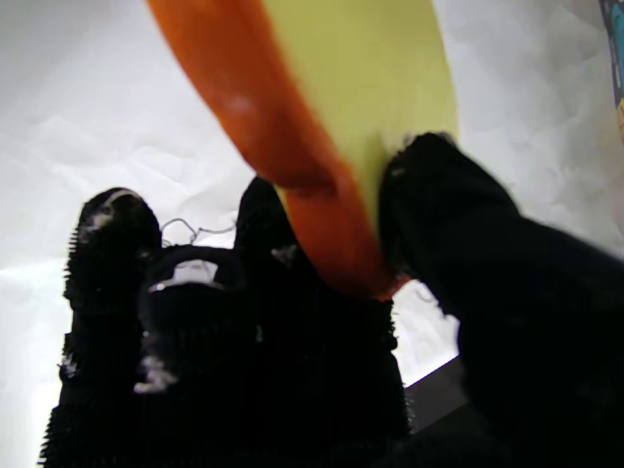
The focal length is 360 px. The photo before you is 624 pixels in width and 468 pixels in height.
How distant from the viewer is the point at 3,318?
517 millimetres

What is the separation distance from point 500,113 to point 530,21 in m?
0.172

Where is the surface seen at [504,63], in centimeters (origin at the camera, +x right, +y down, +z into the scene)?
(34.6, -31.0, 69.4)

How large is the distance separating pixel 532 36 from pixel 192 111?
0.642 metres

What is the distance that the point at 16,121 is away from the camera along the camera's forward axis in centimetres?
46.5

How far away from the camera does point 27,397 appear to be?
1.846 feet

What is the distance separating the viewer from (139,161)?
53.0 cm

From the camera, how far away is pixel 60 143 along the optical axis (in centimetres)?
48.7

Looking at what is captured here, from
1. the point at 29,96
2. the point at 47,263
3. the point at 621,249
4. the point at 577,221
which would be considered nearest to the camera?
the point at 29,96

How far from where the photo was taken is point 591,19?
0.779m

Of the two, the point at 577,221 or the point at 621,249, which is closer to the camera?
the point at 577,221

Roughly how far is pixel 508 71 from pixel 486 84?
0.056 metres

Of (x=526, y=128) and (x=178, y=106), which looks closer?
(x=178, y=106)

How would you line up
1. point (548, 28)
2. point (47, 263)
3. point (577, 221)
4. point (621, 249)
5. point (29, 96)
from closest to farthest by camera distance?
1. point (29, 96)
2. point (47, 263)
3. point (548, 28)
4. point (577, 221)
5. point (621, 249)

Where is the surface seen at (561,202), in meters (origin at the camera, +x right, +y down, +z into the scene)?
(0.522, -0.066, 0.818)

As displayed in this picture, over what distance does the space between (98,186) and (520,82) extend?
0.776 meters

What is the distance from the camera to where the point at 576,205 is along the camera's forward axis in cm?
83.4

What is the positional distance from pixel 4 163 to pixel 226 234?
349 millimetres

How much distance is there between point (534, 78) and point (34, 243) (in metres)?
0.937

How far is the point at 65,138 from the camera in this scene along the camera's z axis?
488 mm

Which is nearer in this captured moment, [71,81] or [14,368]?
[71,81]

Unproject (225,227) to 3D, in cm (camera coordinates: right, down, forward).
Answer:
(-15.1, -1.1, 60.2)

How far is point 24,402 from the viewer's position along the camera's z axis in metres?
0.563
